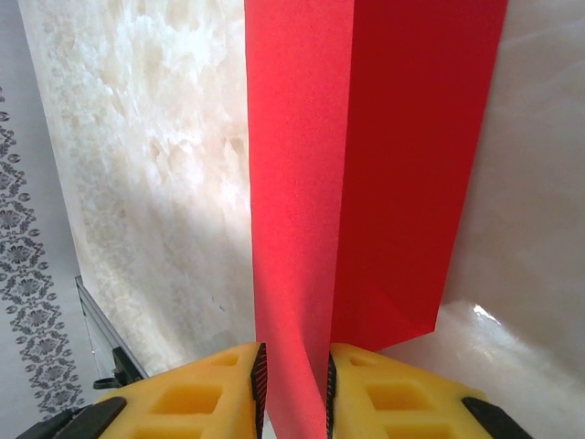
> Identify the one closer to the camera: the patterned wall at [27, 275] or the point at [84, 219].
the point at [84, 219]
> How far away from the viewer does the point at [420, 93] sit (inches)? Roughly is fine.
approx. 3 inches
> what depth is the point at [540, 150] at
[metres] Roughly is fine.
approx. 0.08 metres
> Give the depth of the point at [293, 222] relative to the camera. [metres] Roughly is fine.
approx. 0.09 metres
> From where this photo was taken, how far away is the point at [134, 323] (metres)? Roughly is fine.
approx. 0.39 metres
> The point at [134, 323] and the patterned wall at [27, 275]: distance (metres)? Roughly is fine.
approx. 0.32 metres
